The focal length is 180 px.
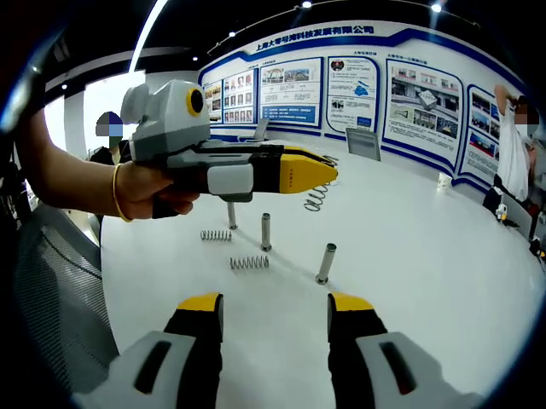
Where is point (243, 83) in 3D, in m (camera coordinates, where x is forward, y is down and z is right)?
(2.683, -2.383, -0.610)

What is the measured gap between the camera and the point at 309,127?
7.524ft

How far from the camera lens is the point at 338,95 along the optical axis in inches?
71.21

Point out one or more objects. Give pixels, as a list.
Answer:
- table [443,255]

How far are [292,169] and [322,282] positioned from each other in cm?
15.3

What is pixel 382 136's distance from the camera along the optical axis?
1686 mm

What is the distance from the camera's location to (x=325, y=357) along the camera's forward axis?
124mm

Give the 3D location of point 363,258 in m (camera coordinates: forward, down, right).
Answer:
(0.244, 0.073, 0.133)

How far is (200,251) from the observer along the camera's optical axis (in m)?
0.251

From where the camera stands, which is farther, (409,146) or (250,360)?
(409,146)

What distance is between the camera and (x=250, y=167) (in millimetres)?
115

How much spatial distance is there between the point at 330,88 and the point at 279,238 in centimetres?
232.7

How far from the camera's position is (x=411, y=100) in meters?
1.239

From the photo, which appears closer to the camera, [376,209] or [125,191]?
[125,191]

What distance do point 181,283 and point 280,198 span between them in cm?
28.5

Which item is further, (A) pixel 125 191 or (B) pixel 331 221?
(B) pixel 331 221

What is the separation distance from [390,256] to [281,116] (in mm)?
2758

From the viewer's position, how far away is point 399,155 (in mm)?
1631
